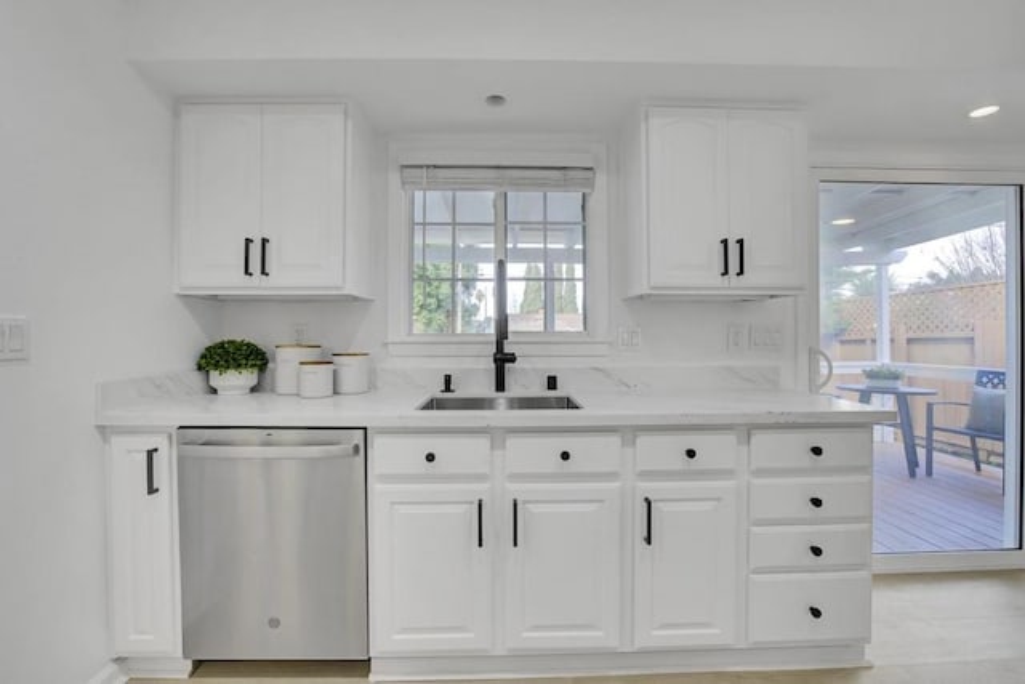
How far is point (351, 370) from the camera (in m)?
2.141
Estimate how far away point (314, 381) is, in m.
2.029
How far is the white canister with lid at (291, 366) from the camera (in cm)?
212.9
